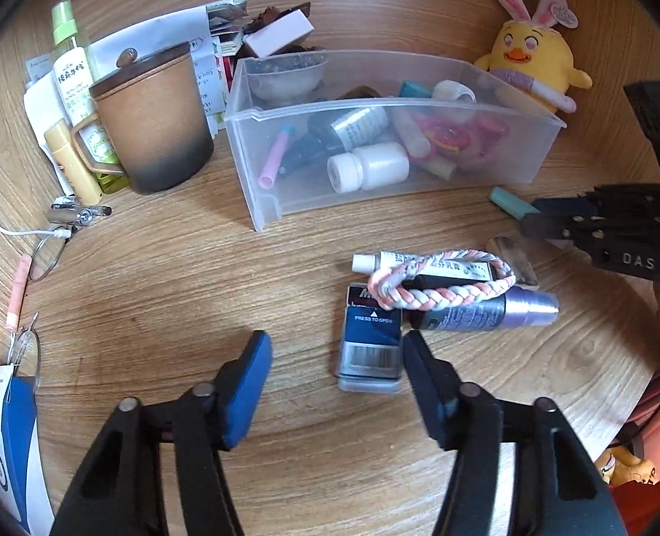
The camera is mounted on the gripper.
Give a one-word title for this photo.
Tabletop
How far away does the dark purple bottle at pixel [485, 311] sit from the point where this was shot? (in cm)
10.7 cm
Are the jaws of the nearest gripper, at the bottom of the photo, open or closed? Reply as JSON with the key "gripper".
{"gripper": "open"}
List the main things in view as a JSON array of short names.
["brown mug with lid", "spray bottle with green cap", "clear plastic bin", "white pill bottle", "yellow plush toy with bunny ears", "braided pink and white band", "white tube", "dark purple bottle", "small dark blue and silver pack", "black gripper jaws", "wood-grain surface"]
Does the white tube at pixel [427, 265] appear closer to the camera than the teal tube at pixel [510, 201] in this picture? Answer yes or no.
yes
